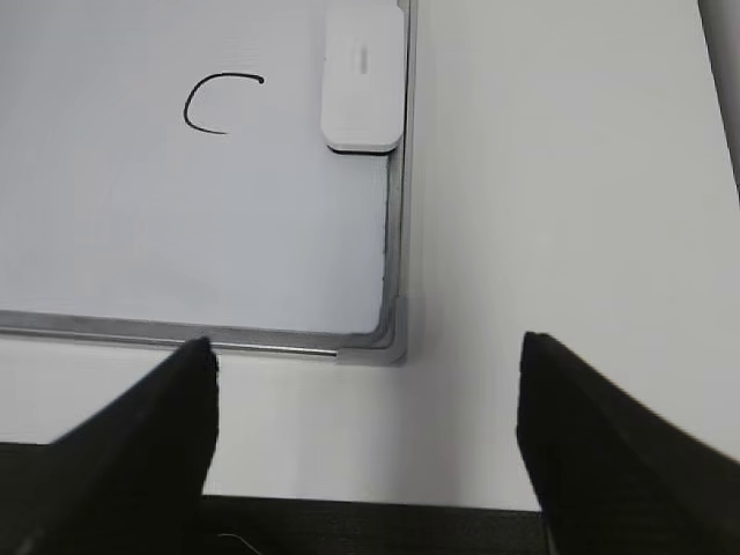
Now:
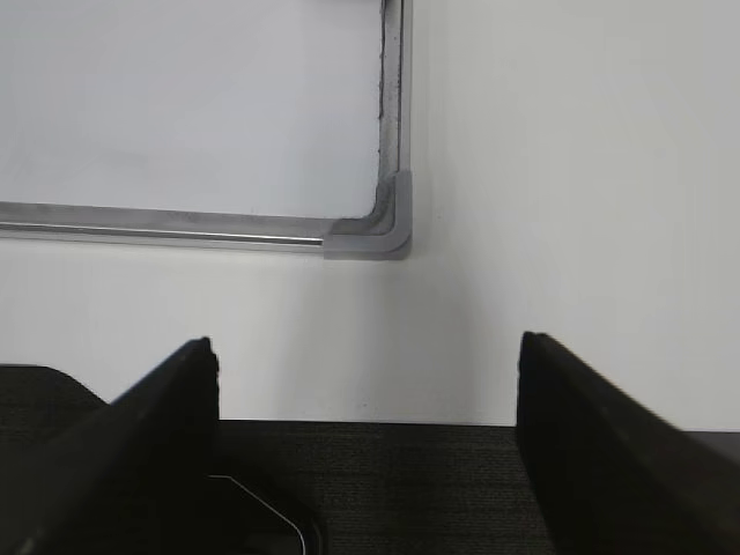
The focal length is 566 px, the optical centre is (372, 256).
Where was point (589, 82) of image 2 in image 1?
[551, 224]
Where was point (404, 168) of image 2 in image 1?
[402, 293]
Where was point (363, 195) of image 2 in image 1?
[369, 315]
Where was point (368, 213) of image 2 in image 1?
[373, 329]
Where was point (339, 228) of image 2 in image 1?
[350, 342]
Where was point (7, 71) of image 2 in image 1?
[94, 209]
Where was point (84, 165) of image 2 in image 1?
[153, 287]
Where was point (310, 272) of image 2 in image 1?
[326, 376]
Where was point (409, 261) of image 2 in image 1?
[407, 367]
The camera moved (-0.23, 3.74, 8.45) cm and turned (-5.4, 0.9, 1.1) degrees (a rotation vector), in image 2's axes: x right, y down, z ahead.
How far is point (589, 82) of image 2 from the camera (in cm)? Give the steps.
In image 1: (551, 224)
Lens distortion: small
Without the rotation = (551, 224) rotated by (5.4, -0.9, -1.1) degrees = (542, 167)
Parallax in y = 167 - 82 = 85 px
Pixels from centre = 167 - 256 = -89 px
Depth = (focal length * move down - pixels from centre * move ahead) / parallax = (566 * 3.74 - (-89) * 8.45) / 85 = (2116.84 - (-752.05)) / 85 = 2868.89 / 85 = 33.8 cm
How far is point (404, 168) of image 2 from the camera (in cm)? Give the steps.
In image 1: (402, 293)
Lens distortion: small
Without the rotation = (402, 293) rotated by (5.4, -0.9, -1.1) degrees = (393, 239)
Parallax in y = 239 - 168 = 71 px
Pixels from centre = 239 - 256 = -17 px
Depth = (focal length * move down - pixels from centre * move ahead) / parallax = (566 * 3.74 - (-17) * 8.45) / 71 = (2116.84 - (-143.65)) / 71 = 2260.49 / 71 = 31.8 cm
